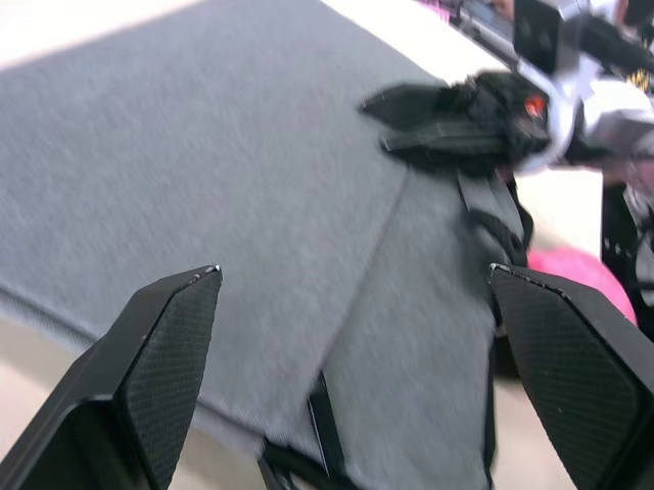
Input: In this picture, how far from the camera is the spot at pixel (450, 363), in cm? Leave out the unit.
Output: 16.6
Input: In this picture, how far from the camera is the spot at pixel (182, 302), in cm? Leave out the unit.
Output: 7.7
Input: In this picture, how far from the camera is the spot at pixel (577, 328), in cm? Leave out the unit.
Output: 6.9
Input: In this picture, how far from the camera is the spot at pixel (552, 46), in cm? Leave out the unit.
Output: 21.4
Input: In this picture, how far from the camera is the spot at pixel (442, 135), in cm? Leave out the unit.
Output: 22.4
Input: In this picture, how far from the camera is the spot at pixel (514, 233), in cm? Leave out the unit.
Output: 22.4
